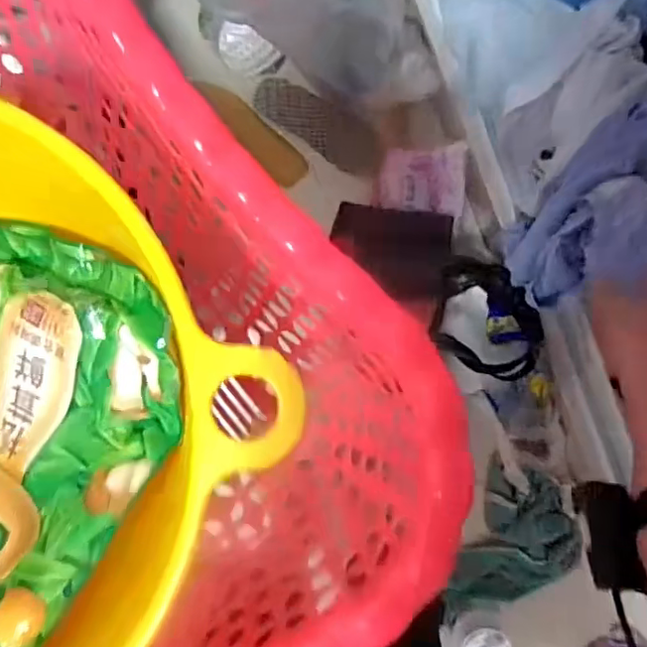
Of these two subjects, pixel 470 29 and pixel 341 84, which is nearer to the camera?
pixel 470 29

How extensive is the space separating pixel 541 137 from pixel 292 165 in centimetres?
38.3

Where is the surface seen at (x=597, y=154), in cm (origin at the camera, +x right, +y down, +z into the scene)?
(28.0, -17.3, 59.4)

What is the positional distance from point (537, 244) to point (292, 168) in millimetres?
416

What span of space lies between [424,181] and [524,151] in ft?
0.537

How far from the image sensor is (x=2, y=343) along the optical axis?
22.2 centimetres

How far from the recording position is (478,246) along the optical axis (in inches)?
35.85

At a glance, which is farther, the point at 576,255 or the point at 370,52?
the point at 370,52

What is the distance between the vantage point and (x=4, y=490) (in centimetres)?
21.6

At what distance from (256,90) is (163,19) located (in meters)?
0.181

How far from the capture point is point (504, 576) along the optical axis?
36.65 inches

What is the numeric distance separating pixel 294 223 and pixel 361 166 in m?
0.751

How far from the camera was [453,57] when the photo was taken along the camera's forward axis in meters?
0.726

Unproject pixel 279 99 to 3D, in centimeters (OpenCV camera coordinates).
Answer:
(-6.8, -34.2, 88.3)

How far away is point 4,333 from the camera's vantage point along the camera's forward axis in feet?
0.725

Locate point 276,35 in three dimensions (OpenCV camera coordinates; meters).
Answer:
(-0.060, -0.364, 0.730)

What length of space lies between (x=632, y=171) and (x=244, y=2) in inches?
19.56

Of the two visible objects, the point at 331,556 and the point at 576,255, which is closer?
the point at 331,556

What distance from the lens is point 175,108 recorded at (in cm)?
18.1

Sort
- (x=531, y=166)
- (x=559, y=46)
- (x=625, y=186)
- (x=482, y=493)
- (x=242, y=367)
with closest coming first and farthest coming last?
(x=242, y=367) → (x=625, y=186) → (x=559, y=46) → (x=531, y=166) → (x=482, y=493)

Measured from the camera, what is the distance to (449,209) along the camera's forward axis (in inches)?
32.56

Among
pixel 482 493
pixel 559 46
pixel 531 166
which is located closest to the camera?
pixel 559 46

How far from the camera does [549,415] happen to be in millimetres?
867
